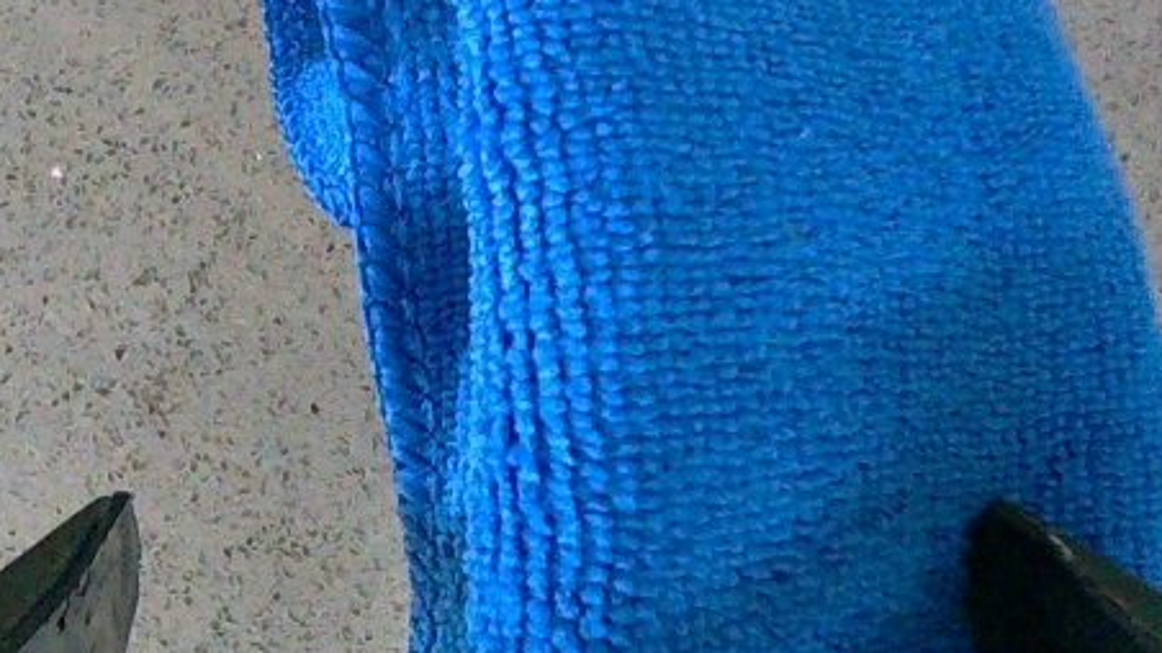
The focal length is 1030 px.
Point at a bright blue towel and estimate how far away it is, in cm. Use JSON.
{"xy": [690, 114], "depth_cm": 8.9}
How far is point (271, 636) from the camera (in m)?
0.246
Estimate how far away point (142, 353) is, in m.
0.262
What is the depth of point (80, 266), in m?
0.269
